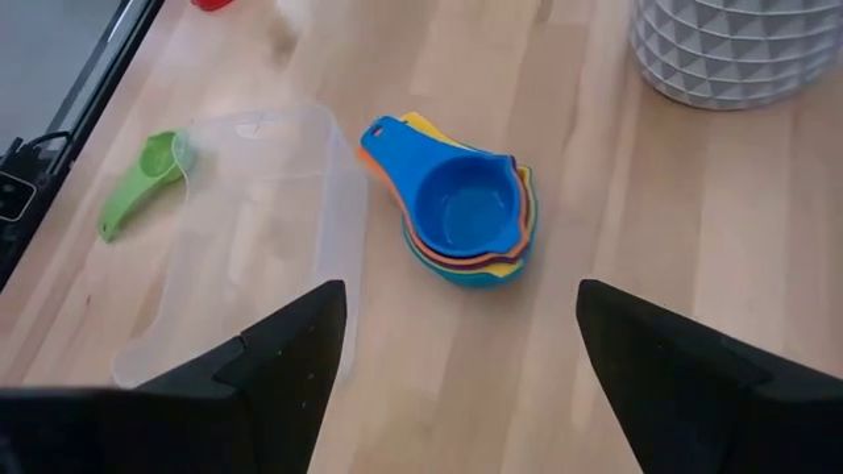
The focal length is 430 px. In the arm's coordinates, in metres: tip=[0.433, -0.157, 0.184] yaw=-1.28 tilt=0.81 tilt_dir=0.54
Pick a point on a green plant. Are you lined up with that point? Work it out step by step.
Green plant: at (738, 48)
Where the gripper would land if lowered straight down: (508, 379)
Offset right in the image ≈ 0.152 m
Offset up in the image ≈ 0.175 m
Image right, in the arm's axes = (cos(yaw), sin(yaw)) = (cos(-1.28), sin(-1.28)) = (0.287, -0.958)
Image up, in the arm's axes = (-sin(yaw), cos(yaw)) = (0.958, 0.287)
Move = offset right · image right + offset up · image up = 0.152 · (0.287, -0.958) + 0.175 · (0.958, 0.287) = (0.211, -0.095) m
New position = tip + move = (0.433, -0.157) + (0.211, -0.095) = (0.644, -0.252) m
Length of the move = √(0.211² + (-0.095)²) = 0.231 m
Lined up (within 0.02 m)? 0.231 ≥ 0.02, so no
